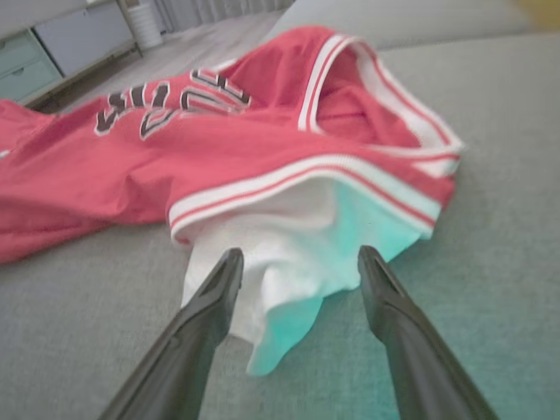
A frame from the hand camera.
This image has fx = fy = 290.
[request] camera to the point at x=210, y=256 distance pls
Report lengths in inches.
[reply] 5.8 inches.
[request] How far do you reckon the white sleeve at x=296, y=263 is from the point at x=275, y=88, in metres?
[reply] 0.164 metres.
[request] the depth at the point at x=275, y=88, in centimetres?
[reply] 23.6 centimetres.
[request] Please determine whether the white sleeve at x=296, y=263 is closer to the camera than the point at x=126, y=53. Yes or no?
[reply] Yes.
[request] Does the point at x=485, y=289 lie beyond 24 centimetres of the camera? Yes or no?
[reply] No.
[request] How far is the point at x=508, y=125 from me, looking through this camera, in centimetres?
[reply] 18.4 centimetres.
